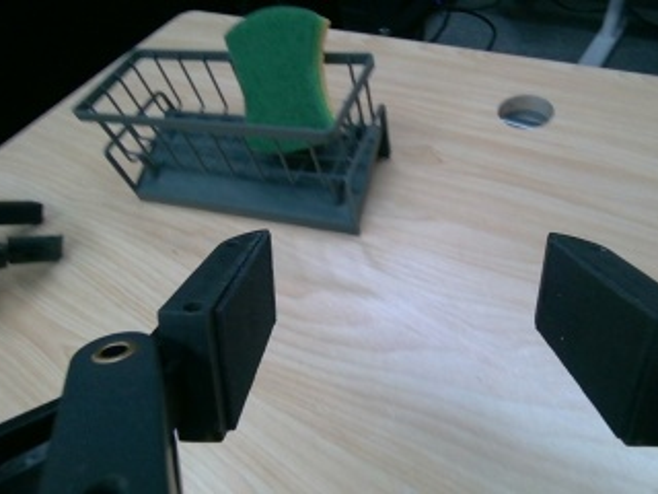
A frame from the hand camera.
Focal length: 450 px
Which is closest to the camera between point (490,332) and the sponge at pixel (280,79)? point (490,332)
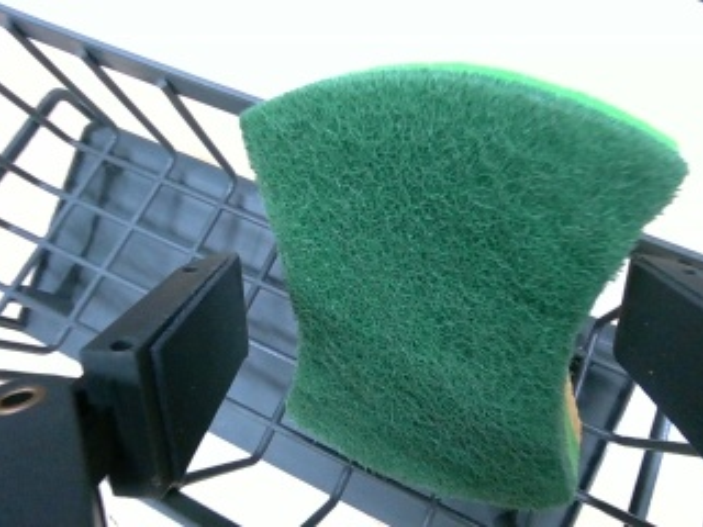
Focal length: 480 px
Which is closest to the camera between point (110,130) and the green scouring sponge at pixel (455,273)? green scouring sponge at pixel (455,273)
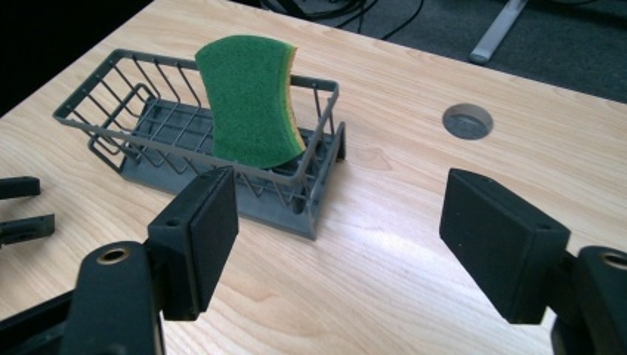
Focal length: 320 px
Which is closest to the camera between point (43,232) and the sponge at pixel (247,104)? sponge at pixel (247,104)
